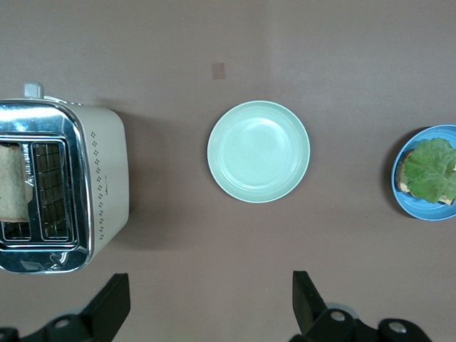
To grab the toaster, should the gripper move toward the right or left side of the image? Left.
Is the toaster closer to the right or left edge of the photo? Left.
